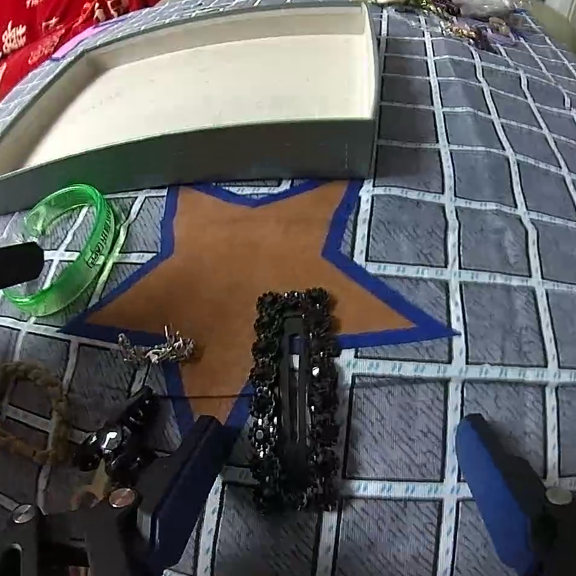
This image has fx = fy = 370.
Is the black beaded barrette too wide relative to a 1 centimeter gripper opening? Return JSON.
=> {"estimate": true}
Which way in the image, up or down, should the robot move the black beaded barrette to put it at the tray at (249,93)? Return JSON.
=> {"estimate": "up"}
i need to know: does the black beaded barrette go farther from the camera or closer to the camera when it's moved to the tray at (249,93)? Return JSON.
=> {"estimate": "farther"}
